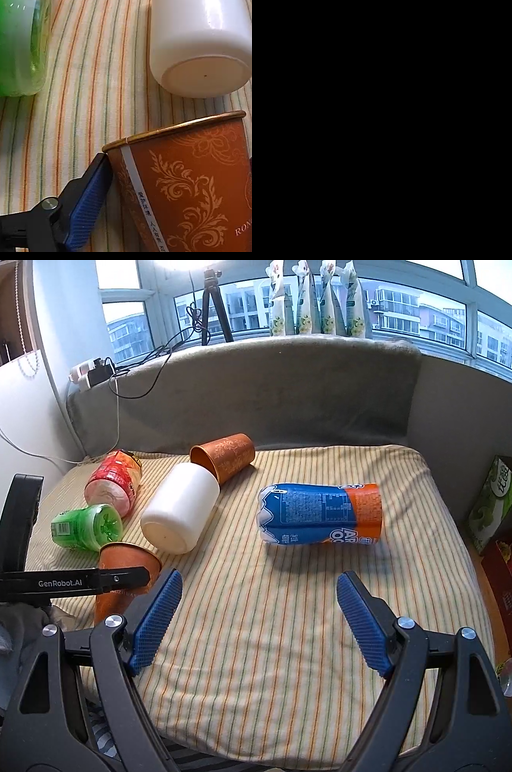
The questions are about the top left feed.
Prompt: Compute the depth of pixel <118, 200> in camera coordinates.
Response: approx. 131 mm

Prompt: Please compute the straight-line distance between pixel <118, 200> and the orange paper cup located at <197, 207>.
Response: approx. 60 mm

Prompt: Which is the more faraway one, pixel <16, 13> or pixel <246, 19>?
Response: pixel <246, 19>

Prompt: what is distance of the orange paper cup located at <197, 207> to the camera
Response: approx. 81 mm

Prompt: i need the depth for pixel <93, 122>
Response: approx. 142 mm

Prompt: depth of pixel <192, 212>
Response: approx. 81 mm

